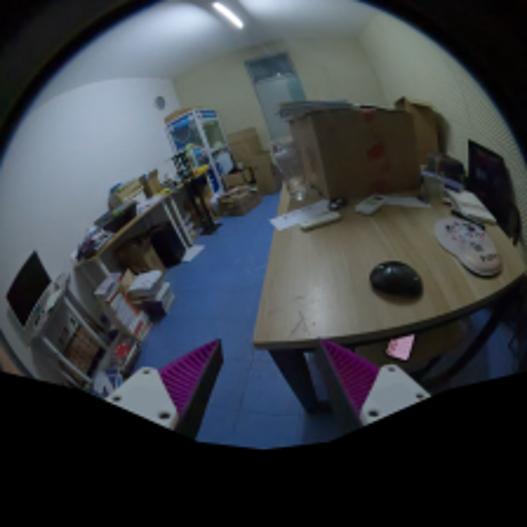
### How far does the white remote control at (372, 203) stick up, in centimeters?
1.6 cm.

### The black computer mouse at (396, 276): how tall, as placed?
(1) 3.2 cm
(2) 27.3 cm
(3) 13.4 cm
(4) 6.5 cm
(1) 3.2 cm

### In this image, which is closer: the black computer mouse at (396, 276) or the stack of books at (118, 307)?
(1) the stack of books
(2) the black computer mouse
(2) the black computer mouse

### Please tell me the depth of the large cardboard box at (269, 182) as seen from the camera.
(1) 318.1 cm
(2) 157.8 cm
(1) 318.1 cm

